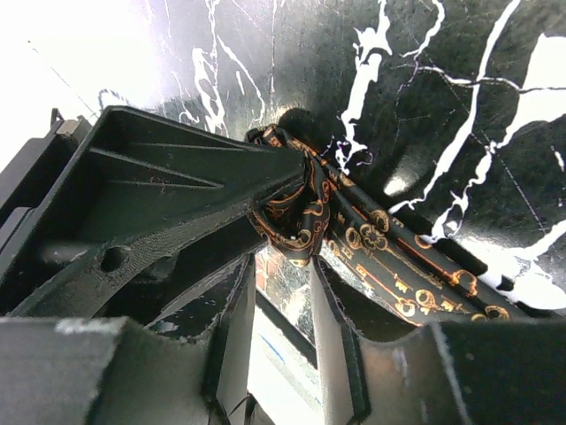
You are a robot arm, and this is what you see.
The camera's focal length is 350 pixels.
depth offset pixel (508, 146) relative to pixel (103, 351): 5.4 centimeters.
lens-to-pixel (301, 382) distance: 37.0 centimeters.
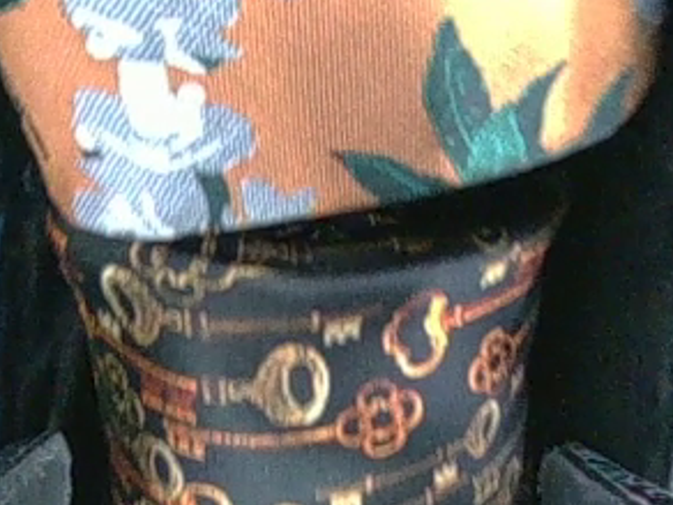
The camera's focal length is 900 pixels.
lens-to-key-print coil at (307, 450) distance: 11.1 centimeters.
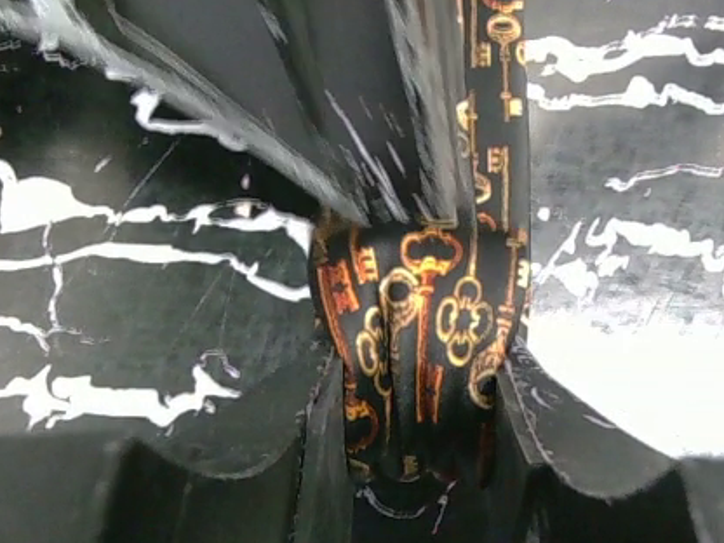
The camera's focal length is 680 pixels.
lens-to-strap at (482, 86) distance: 12.9 centimeters.
